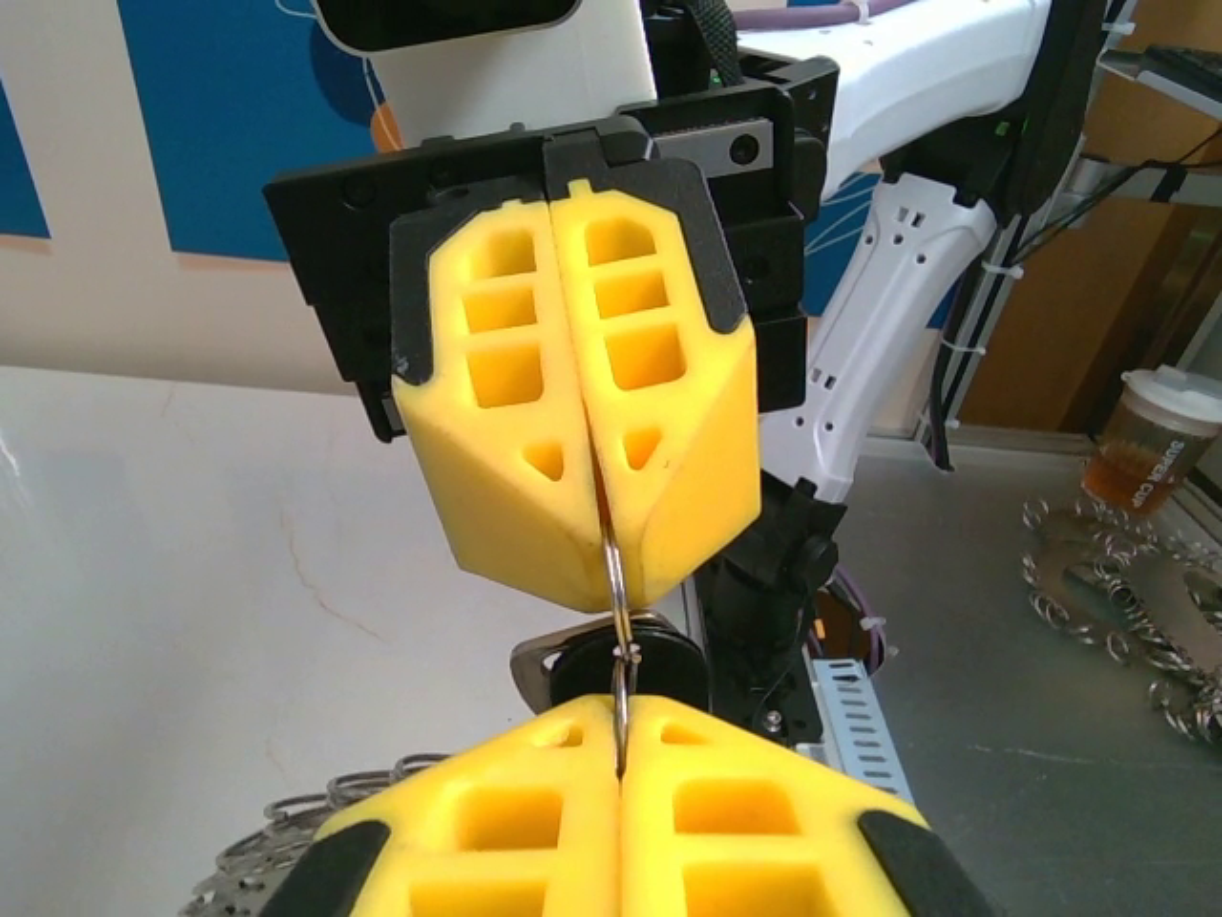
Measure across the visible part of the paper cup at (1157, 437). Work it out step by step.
Actual size ≈ 14.1 cm
Edge pixels: (1129, 510), (1184, 372)
Size in the image = √((1184 − 1129)² + (510 − 372)²) = 149 px
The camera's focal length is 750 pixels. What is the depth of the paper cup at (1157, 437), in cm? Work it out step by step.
Depth = focal length × actual size ÷ size in the image = 750 × 14.1 ÷ 149 = 71.0 cm
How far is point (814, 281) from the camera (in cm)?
73.8
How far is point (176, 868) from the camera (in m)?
0.38
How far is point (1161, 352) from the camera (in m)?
0.99
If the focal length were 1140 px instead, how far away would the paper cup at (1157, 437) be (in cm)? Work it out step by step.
Depth = focal length × actual size ÷ size in the image = 1140 × 14.1 ÷ 149 = 107.9 cm
